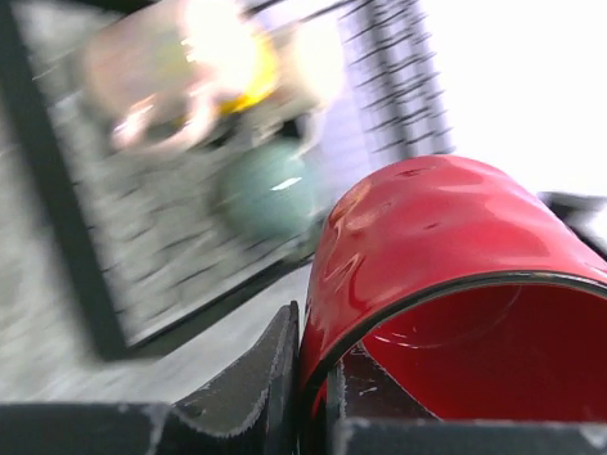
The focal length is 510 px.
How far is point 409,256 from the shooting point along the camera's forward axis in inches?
4.32

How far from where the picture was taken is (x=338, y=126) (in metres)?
0.766

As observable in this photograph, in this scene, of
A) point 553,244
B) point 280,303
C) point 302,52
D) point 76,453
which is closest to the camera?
point 76,453

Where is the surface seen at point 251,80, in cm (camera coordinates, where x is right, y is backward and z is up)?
(-4.3, -43.1, 12.2)

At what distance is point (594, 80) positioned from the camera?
24.38 inches

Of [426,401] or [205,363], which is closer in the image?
[426,401]

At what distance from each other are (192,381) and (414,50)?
531 millimetres

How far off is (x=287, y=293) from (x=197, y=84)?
36.5 centimetres

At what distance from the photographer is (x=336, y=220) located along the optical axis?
0.157 m

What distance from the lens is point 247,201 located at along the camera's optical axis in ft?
1.745

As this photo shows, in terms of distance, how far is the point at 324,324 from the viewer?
110 millimetres

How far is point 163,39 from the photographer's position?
0.390m

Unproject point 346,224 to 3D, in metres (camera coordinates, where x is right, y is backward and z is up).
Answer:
(0.013, -0.146, 0.001)

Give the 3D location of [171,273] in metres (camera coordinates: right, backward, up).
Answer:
(-0.124, -0.482, -0.044)

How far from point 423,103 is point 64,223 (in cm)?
52.1

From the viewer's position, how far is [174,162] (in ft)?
1.693

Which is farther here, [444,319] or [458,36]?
[458,36]

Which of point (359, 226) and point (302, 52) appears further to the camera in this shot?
point (302, 52)

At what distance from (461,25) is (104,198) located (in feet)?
1.721

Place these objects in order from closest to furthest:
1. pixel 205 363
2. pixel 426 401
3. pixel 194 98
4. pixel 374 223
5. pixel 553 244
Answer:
pixel 553 244
pixel 374 223
pixel 426 401
pixel 194 98
pixel 205 363

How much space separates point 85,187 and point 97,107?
7.4cm

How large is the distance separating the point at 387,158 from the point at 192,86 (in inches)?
15.68

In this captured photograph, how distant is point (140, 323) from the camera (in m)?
0.442
